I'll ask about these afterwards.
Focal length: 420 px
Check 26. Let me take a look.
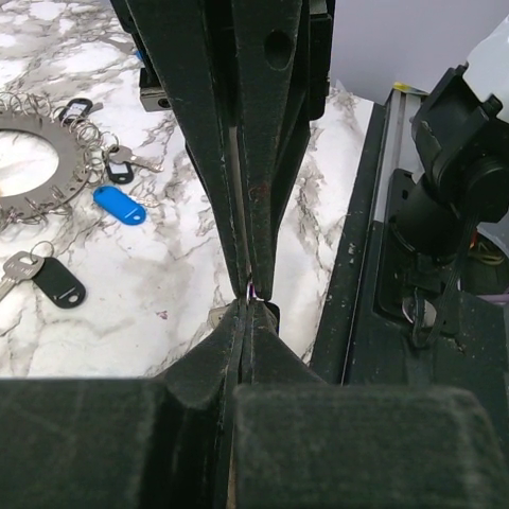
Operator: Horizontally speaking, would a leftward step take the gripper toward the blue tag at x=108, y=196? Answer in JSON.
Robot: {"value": true}
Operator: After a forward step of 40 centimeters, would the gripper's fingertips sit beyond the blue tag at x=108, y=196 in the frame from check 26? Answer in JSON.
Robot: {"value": true}
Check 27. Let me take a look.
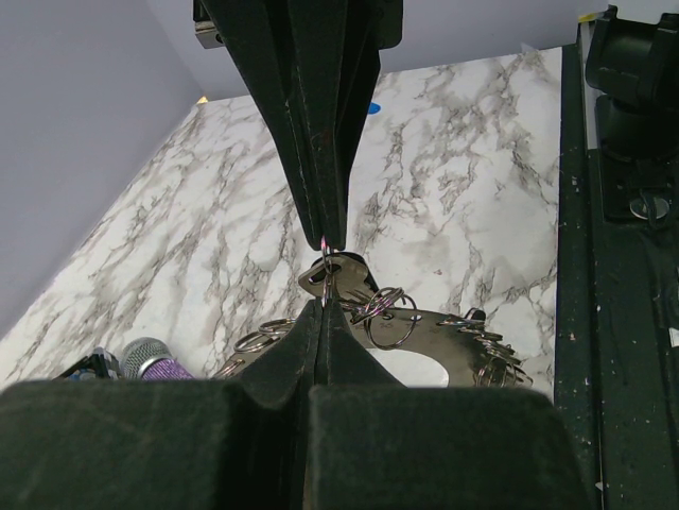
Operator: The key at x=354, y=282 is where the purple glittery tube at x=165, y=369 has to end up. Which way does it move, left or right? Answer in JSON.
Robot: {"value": "right"}
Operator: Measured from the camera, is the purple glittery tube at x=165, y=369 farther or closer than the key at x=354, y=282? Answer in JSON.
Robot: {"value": "farther"}
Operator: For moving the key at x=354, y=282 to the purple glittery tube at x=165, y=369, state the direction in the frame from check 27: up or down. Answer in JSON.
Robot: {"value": "down"}
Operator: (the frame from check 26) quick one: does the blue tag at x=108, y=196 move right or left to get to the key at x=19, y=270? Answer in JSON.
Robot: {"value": "left"}
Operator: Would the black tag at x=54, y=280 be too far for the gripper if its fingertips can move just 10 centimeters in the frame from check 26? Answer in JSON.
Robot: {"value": true}
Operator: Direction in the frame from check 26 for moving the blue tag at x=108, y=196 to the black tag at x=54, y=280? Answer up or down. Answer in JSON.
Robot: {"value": "down"}
